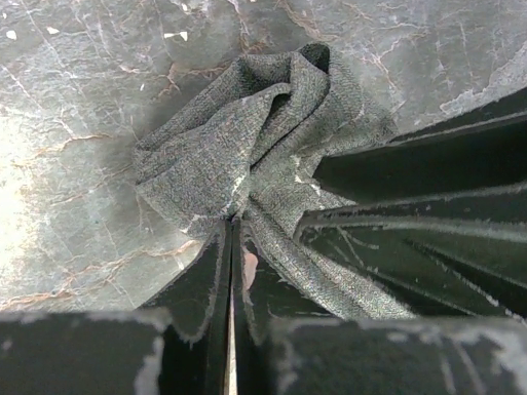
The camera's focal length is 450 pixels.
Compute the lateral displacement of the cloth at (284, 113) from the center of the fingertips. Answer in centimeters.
Right: 1.8 cm.

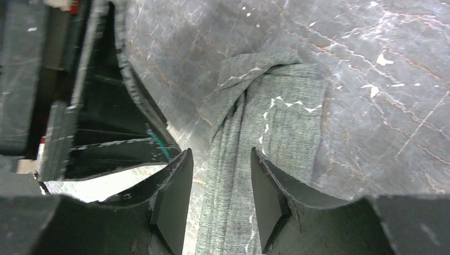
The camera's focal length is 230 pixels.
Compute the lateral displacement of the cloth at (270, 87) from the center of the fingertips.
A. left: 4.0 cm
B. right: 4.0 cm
B

